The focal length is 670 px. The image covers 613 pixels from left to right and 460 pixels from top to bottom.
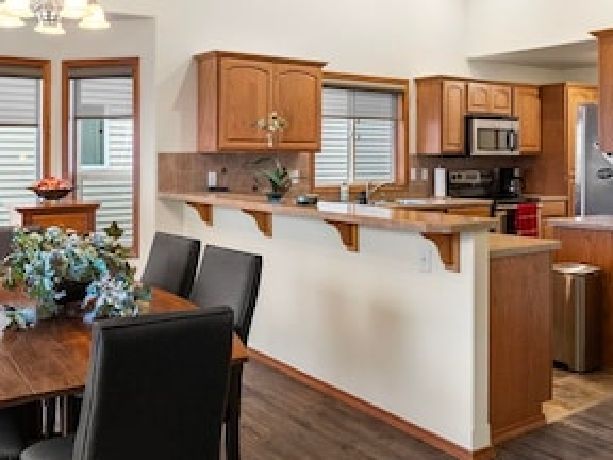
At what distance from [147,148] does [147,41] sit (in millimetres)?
816

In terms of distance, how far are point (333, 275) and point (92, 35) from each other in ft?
8.92

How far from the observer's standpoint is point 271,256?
14.5 ft

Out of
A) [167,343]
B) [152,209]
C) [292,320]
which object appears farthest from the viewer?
[152,209]

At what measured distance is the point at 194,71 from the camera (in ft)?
16.9

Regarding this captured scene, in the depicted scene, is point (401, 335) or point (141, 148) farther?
point (141, 148)

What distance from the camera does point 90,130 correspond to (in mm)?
5089

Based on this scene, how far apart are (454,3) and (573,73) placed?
1833 mm

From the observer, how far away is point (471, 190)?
742 cm

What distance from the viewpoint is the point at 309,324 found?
13.6 ft

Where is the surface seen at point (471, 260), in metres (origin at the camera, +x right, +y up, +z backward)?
(0.70, -0.12, -3.09)

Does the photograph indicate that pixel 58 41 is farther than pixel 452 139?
No

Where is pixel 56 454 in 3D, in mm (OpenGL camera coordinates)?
(-750, -667, -2004)

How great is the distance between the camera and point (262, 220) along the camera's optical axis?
4.36m

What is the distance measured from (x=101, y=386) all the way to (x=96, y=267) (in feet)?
3.18

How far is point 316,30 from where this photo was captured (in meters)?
5.95

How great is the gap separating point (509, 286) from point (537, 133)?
475cm

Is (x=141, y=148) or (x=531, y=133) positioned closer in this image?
(x=141, y=148)

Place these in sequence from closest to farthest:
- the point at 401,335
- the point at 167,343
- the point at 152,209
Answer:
the point at 167,343 → the point at 401,335 → the point at 152,209

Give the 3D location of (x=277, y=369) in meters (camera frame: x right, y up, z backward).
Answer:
(-0.20, -0.87, -4.40)

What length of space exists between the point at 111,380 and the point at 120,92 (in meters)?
3.88

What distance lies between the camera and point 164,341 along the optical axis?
166 cm

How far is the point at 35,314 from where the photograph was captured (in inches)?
94.8
